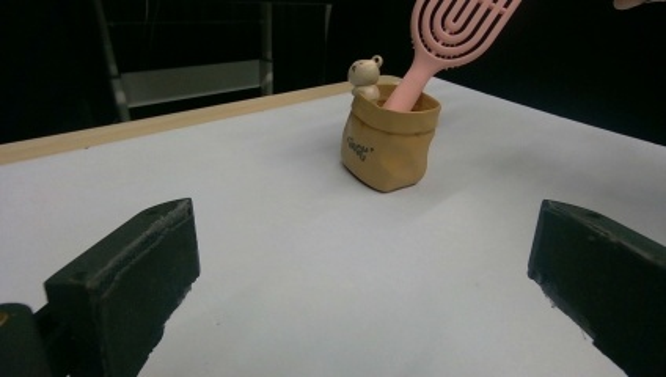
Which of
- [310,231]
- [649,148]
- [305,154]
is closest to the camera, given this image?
[310,231]

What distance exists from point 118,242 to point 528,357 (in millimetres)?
210

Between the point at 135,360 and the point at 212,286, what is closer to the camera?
the point at 135,360

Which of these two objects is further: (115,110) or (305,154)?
(115,110)

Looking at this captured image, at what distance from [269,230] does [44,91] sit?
1239mm

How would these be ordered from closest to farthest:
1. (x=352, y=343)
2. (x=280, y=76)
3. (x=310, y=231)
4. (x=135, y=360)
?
(x=135, y=360)
(x=352, y=343)
(x=310, y=231)
(x=280, y=76)

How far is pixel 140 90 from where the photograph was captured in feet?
5.03

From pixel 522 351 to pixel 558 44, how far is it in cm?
73.0

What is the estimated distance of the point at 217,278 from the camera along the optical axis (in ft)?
0.69

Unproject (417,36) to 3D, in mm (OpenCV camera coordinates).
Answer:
(70, -127, 284)

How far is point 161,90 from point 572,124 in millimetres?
1642

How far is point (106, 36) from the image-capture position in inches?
51.66

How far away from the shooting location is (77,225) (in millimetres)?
237

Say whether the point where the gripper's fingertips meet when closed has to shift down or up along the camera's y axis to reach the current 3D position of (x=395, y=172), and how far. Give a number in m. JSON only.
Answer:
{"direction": "up", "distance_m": 0.022}

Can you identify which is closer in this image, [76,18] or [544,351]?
[544,351]

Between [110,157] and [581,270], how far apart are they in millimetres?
358

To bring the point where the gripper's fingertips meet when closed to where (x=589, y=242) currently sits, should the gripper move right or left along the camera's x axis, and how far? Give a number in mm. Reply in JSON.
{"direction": "right", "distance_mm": 43}

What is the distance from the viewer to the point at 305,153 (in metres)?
0.36

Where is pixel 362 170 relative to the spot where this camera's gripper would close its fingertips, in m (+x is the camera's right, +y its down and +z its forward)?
(0.016, -0.024, 0.193)

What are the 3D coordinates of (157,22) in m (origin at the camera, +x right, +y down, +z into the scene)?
(-0.761, -0.720, 1.469)

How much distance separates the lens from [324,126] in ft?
1.38

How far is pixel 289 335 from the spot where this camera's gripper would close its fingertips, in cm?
10.6

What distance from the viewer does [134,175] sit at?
29.6cm

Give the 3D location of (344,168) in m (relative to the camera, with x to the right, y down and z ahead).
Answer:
(0.012, -0.019, 0.339)

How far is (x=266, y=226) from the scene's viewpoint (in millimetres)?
255

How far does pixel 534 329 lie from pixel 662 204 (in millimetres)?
261

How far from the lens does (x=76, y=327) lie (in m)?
0.05
